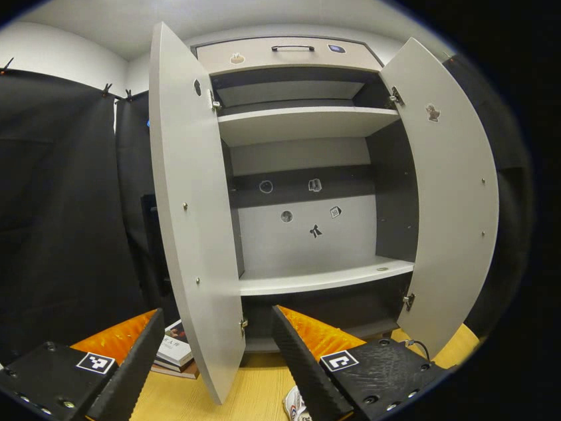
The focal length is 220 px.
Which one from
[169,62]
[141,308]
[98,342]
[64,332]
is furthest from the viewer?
[141,308]

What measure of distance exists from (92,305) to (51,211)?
17.97 inches

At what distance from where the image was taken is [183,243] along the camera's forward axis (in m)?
0.199

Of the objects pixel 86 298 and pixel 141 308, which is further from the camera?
pixel 141 308

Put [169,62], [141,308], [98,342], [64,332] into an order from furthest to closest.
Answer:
[141,308] > [64,332] > [169,62] > [98,342]

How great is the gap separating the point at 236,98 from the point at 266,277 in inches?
24.78

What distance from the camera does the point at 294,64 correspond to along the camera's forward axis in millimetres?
435

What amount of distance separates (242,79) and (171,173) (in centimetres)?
46.4

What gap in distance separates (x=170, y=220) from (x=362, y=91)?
743 mm

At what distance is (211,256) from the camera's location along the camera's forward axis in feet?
0.934

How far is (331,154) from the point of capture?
27.23 inches

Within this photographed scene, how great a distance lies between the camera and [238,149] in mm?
651

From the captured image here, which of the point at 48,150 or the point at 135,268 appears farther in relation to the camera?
the point at 135,268

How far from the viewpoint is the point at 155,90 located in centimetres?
16.4

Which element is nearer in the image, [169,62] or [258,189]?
[169,62]

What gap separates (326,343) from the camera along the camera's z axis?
0.319 feet

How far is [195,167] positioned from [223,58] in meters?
0.423

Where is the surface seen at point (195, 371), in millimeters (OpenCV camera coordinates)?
(-199, 528, 406)

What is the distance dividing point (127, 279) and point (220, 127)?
32.99 inches

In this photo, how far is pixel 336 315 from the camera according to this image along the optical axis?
0.584m

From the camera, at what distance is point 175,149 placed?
0.200 m

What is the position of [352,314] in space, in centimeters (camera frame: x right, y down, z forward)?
(25.3, 35.9, 57.5)

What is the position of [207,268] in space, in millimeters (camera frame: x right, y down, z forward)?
(-95, 88, 260)
